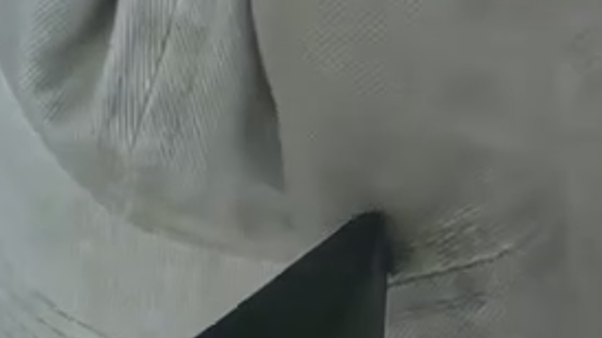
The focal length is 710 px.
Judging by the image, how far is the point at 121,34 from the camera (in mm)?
115

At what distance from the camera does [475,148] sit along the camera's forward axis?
11.4cm

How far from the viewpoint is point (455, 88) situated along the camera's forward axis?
0.110 metres

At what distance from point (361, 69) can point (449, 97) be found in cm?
1.5

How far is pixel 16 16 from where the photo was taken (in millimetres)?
120

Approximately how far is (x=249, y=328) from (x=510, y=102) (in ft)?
0.202

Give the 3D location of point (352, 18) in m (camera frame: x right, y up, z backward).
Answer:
(0.008, 0.022, -0.105)

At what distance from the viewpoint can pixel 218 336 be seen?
0.072m

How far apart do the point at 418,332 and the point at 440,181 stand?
0.088ft

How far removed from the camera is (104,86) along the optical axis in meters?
0.117

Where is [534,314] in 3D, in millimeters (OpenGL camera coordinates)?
(41, -25, -120)

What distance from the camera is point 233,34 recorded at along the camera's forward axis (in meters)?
0.112

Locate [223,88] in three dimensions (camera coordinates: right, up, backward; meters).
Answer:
(-0.012, 0.013, -0.115)

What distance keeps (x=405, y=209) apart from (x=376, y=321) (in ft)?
0.082

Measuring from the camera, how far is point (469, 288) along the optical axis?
0.120 metres

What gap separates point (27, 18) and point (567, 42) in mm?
87

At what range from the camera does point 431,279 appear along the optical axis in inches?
4.75
